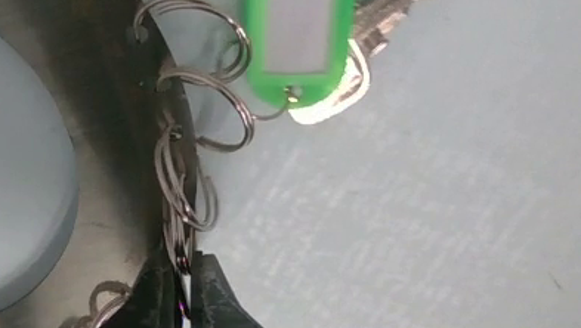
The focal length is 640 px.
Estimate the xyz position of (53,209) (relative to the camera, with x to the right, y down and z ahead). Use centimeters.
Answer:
(-5.7, 1.1, 14.6)

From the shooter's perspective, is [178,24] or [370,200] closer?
[178,24]

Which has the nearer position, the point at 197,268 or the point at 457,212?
the point at 197,268

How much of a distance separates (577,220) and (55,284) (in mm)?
135

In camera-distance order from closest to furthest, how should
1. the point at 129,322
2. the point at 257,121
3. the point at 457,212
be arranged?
1. the point at 129,322
2. the point at 257,121
3. the point at 457,212

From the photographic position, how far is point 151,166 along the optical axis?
0.142m

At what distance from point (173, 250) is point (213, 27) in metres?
0.053

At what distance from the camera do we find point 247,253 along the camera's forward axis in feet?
0.532

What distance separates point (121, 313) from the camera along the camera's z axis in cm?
10.0

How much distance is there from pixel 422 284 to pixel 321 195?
41 millimetres

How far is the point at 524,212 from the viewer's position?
0.172 m

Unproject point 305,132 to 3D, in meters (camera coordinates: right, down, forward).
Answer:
(0.003, -0.007, 0.151)

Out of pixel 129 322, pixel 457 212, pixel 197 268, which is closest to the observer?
pixel 129 322

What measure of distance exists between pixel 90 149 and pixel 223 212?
1.43 inches

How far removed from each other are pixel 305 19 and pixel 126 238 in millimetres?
65

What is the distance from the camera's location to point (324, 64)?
0.470 ft

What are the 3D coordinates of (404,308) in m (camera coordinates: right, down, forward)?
(0.030, 0.040, 0.179)

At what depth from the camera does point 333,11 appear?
0.138 metres

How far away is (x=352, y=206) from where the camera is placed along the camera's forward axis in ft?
0.532

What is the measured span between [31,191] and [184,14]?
2.16 inches

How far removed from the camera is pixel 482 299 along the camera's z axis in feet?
0.600

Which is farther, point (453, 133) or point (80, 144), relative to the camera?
point (453, 133)

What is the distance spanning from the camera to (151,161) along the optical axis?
141 millimetres
